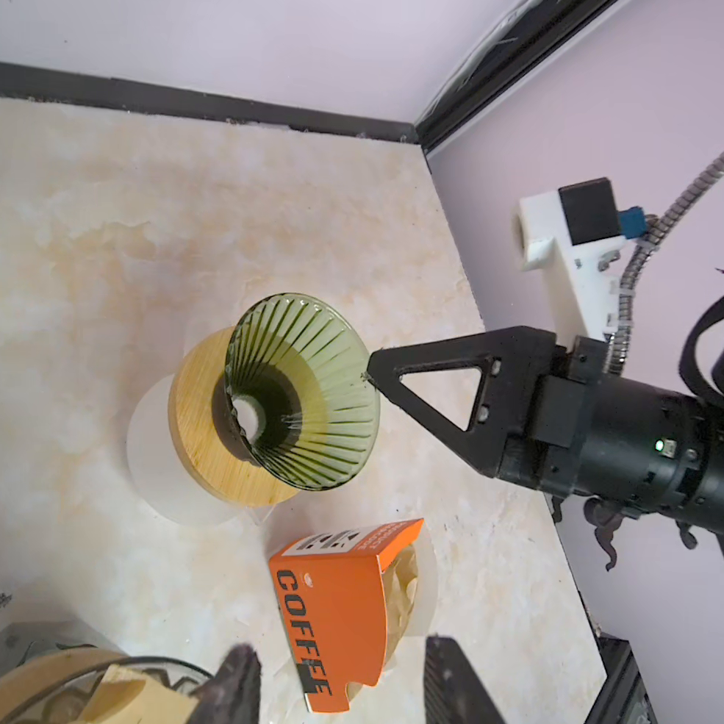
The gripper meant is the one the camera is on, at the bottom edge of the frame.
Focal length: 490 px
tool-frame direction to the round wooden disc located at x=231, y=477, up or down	Down
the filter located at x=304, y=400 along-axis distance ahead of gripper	20 cm
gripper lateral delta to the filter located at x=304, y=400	Left by 2 cm
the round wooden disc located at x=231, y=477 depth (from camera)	27 cm
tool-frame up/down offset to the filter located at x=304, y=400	Down by 5 cm
